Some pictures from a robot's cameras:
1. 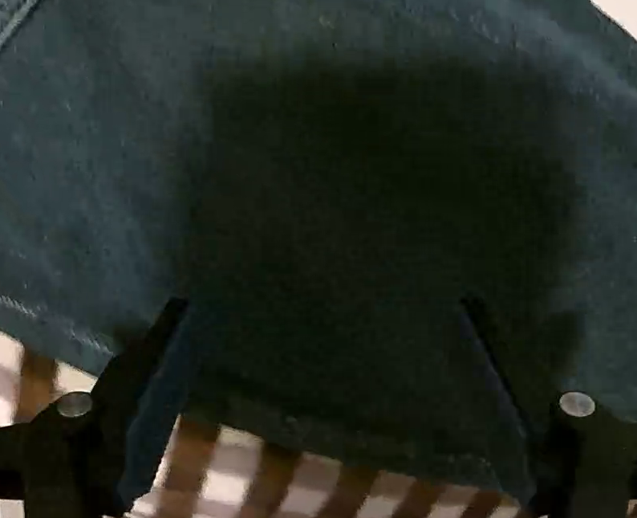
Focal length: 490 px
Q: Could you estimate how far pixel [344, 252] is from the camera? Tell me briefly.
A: About 15.0 centimeters from the camera.
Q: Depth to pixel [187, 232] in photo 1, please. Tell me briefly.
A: Roughly 14.6 centimeters.
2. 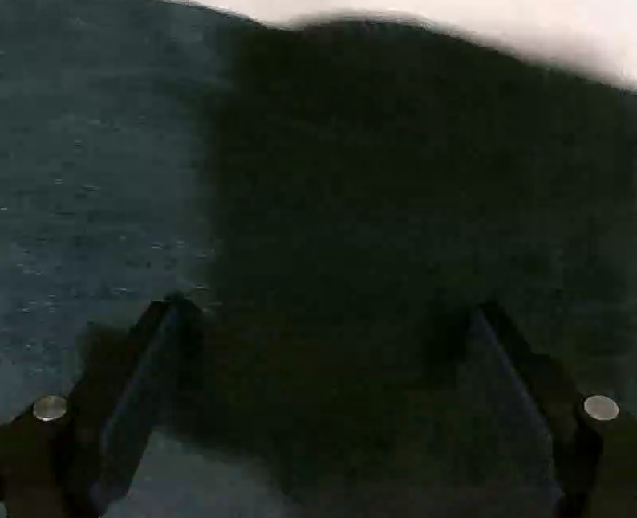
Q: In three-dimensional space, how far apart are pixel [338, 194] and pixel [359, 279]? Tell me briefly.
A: About 2.5 centimeters, straight-line.
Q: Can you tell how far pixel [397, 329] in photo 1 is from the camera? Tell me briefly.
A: It's 15.4 centimeters away.
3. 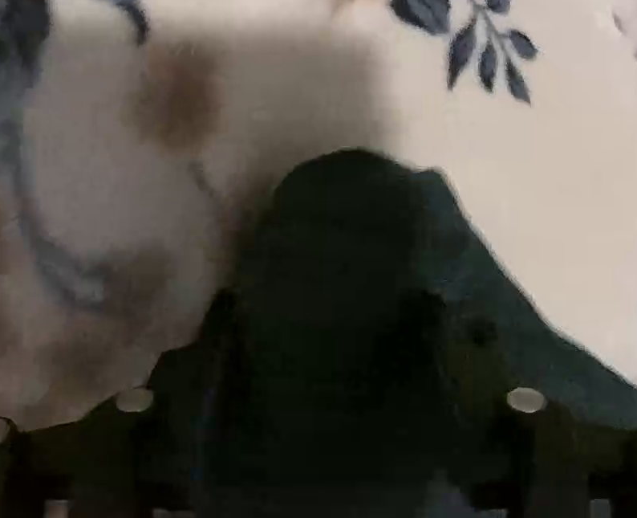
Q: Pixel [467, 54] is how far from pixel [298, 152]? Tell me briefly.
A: roughly 7.0 centimeters
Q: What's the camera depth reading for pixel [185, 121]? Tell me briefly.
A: I'd estimate 10.2 centimeters.
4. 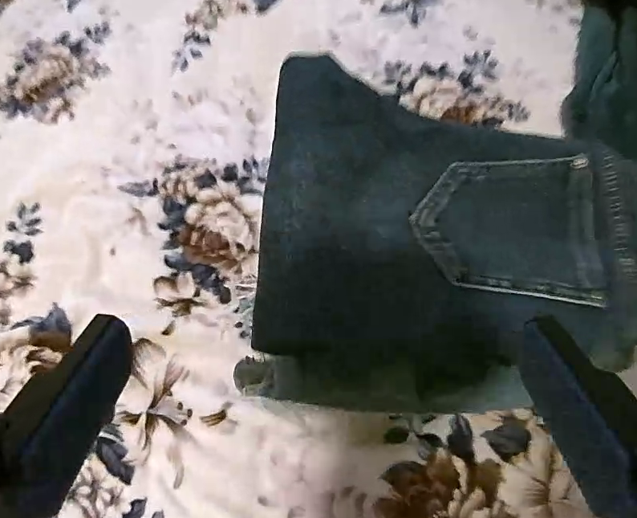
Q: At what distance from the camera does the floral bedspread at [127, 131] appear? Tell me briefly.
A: Roughly 53.1 centimeters.
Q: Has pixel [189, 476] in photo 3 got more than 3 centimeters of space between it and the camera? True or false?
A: true
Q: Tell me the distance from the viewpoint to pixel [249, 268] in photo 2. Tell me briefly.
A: The depth is 13.5 centimeters.
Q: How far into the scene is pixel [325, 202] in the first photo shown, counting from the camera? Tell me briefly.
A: About 14.9 centimeters.
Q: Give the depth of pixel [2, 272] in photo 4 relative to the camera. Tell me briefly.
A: The camera is 45.8 centimeters from pixel [2, 272] in photo 4.
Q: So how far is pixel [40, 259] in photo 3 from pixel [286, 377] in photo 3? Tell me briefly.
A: It's about 5.9 centimeters.
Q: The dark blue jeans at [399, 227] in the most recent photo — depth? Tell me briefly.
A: Estimated at 29.6 centimeters.
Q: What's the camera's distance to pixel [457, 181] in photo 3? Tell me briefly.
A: Roughly 14.3 centimeters.
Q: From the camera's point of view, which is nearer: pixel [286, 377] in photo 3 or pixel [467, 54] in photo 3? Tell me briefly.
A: Pixel [286, 377] in photo 3, I think.
